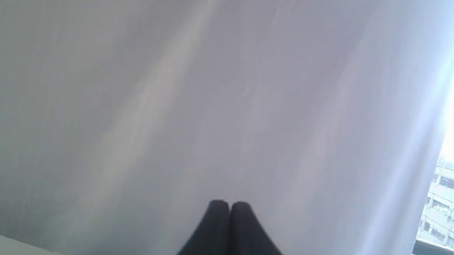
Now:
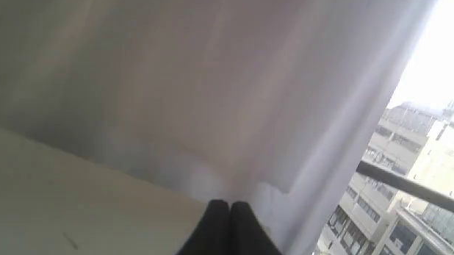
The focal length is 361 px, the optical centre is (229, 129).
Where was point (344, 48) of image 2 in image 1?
[369, 163]
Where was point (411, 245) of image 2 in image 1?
out of view
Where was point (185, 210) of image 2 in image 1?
out of view
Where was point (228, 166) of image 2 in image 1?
out of view
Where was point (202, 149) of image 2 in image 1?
out of view
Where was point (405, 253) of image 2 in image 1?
out of view
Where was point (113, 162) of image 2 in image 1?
out of view
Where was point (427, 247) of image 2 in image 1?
out of view
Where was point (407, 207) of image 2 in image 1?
out of view
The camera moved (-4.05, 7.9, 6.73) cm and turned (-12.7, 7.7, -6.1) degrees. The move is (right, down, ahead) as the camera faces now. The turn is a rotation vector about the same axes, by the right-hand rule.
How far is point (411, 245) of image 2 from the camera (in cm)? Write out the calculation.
Match in image 1: out of view, so can't triangulate
Estimated depth ≈ 207.5 cm
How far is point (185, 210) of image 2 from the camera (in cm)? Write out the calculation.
Match in image 1: out of view, so can't triangulate
Estimated depth ≈ 67.4 cm
